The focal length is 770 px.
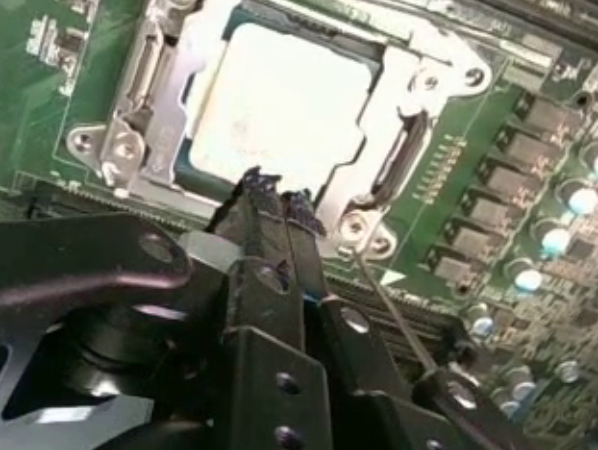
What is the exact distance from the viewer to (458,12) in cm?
20.6

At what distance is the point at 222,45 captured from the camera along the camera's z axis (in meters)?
0.198

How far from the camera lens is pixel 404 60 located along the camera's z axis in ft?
0.671

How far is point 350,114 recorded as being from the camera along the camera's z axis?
209 millimetres

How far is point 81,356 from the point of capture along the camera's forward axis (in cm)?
10.3

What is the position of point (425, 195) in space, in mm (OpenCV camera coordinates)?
(37, -8, 231)

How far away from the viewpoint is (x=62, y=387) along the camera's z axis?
0.102 meters

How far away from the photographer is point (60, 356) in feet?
0.337

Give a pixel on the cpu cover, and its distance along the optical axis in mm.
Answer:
[360, 31], 202 mm

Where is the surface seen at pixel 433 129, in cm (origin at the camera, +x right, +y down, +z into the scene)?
(3.7, -2.6, 22.1)

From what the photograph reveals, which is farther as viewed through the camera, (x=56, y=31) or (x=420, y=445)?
(x=56, y=31)

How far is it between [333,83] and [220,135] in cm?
3.3

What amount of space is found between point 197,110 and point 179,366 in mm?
107

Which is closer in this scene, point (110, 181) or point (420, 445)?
point (420, 445)

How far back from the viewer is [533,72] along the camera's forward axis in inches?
8.53

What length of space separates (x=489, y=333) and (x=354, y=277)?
49 millimetres

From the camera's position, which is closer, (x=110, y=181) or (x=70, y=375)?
(x=70, y=375)

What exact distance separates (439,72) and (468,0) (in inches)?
0.74
